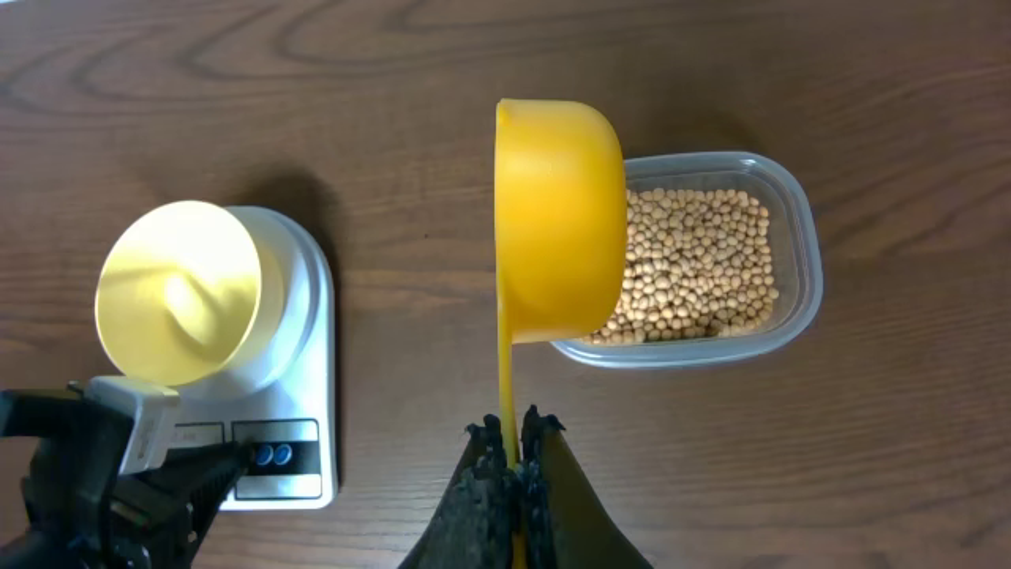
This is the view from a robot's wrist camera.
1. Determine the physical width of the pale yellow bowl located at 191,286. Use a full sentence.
The estimated width of the pale yellow bowl located at 191,286 is 120 mm.
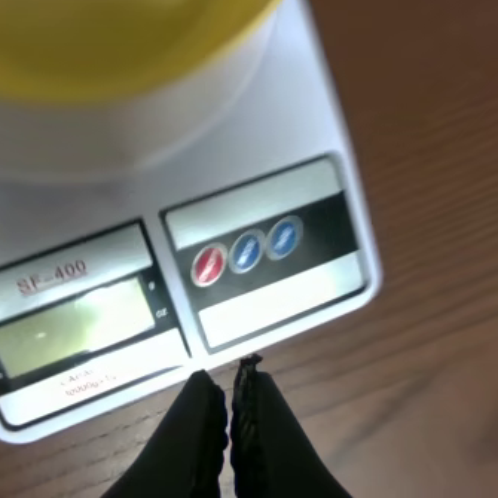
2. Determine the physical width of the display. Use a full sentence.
The estimated width of the display is 18 mm.
